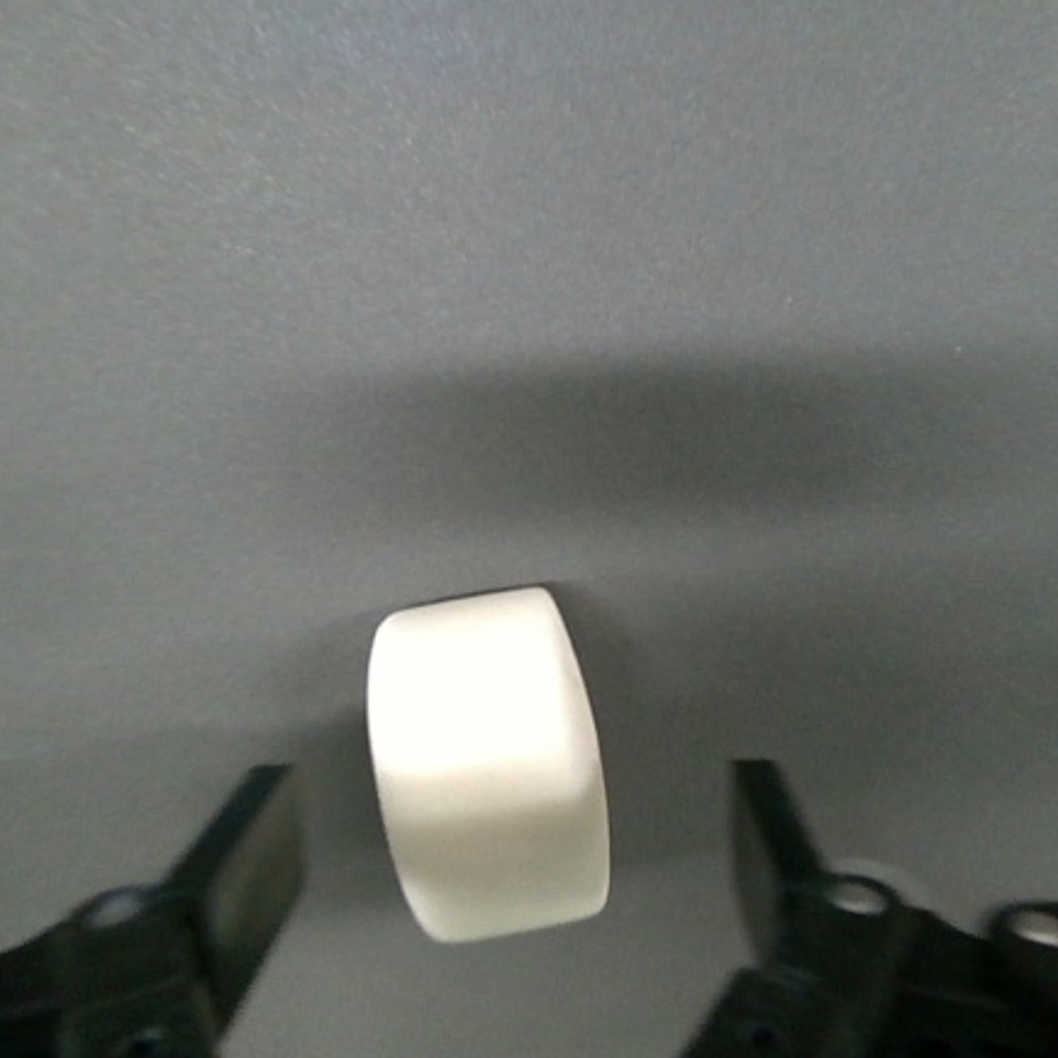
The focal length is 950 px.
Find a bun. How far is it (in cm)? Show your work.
Position in the image: (491, 761)
Edges: (458, 601), (517, 932)
Size in pixels = sqrt((517 - 458)^2 + (932 - 601)^2) = 336 px
Real size ≈ 5.6 cm
Distance = focal length * real size / size in pixels = 950 * 5.6 / 336 = 15.8 cm
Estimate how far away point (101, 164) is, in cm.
15.9
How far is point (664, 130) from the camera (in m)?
0.163
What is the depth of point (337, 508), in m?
0.174
